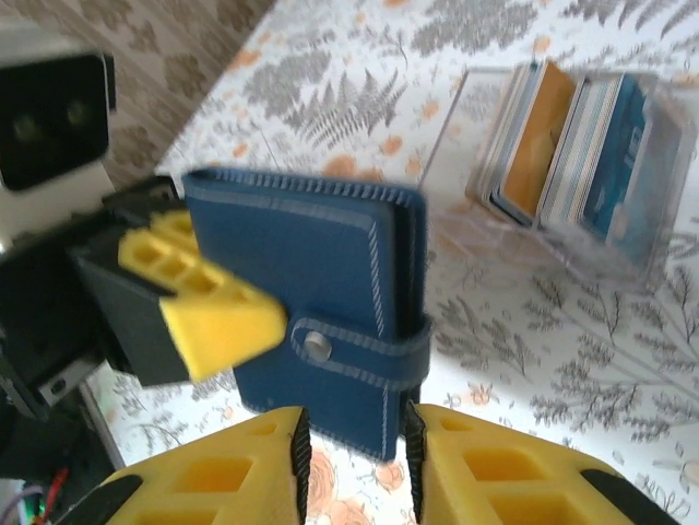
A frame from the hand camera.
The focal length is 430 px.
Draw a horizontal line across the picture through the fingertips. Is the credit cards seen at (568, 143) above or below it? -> above
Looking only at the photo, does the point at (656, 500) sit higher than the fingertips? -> no
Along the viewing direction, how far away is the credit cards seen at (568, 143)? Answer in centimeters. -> 21.3
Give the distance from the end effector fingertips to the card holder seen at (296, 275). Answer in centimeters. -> 5.3
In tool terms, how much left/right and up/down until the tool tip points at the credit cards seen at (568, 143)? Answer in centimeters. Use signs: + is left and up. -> [-10.9, 3.5]
